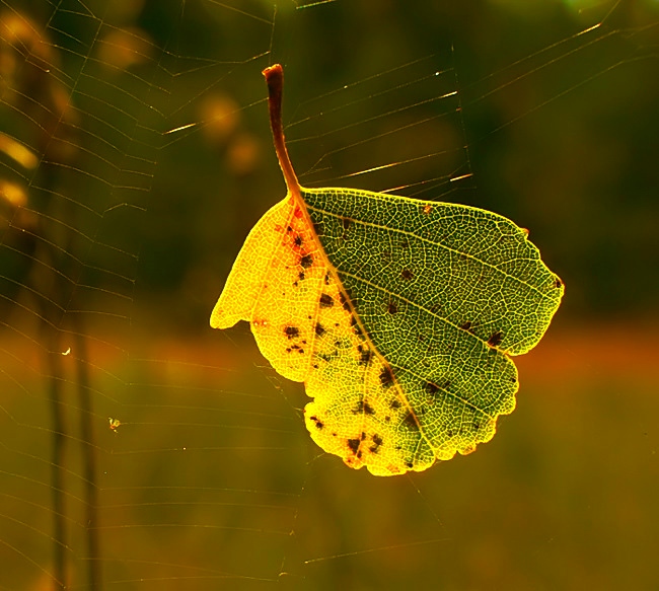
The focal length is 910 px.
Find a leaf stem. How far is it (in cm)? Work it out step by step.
Position in the image: (277, 125)
Edges: (270, 66), (292, 194)
Span in pixels = sqrt((292 - 270)^2 + (194 - 66)^2) = 130 px
Actual span: about 1.4 cm
Depth = focal length * actual span / span in pixels = 910 * 1.4 / 130 = 9.8 cm
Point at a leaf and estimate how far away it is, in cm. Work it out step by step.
Position in the image: (390, 314)
Edges: (257, 223), (512, 402)
Span in pixels = sqrt((512 - 257)^2 + (402 - 223)^2) = 312 px
Actual span: about 3.8 cm
Depth = focal length * actual span / span in pixels = 910 * 3.8 / 312 = 11.1 cm
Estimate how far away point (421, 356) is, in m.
0.112
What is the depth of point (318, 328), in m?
0.113
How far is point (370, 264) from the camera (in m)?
0.112
